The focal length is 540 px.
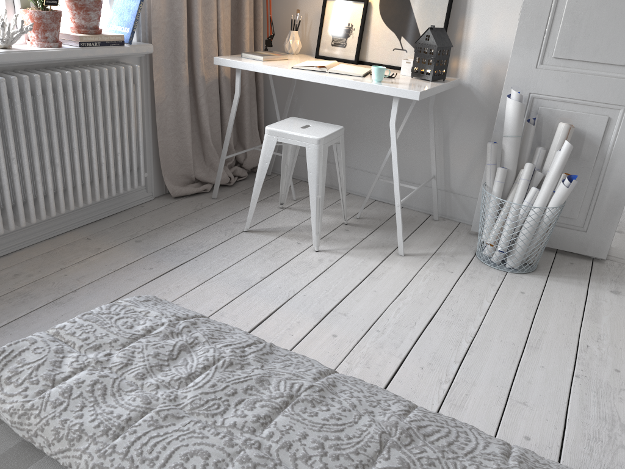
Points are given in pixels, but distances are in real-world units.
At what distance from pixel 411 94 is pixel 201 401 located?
185 cm

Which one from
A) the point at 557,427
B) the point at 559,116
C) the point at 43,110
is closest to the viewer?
the point at 557,427

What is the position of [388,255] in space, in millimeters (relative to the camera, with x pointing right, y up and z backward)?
(365, -110, -2603)

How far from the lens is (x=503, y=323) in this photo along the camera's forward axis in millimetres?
2130

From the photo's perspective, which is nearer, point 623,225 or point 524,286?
point 524,286

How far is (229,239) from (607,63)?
190 cm

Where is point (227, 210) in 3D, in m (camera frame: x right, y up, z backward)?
(-0.46, 0.12, -2.94)

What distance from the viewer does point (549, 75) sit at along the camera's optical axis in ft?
8.23

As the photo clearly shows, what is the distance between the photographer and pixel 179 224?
2.71 m

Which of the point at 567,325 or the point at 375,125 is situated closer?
the point at 567,325

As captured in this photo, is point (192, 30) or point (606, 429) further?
point (192, 30)

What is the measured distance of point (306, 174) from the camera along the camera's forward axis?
11.4 ft

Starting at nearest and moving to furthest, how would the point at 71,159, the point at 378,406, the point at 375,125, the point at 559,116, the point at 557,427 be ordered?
1. the point at 378,406
2. the point at 557,427
3. the point at 71,159
4. the point at 559,116
5. the point at 375,125

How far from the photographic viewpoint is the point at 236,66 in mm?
2674

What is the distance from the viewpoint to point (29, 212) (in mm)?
2227

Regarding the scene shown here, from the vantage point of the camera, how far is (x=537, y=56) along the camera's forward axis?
8.19 feet

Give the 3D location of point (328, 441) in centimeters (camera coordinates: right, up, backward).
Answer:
(2, -27, -69)

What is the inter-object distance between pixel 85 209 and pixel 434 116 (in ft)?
6.15

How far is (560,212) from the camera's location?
247cm

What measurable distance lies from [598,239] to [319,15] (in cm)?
192

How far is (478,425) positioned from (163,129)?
211cm

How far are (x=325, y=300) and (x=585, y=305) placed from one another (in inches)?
45.0

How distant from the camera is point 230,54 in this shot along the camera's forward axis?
10.0 ft
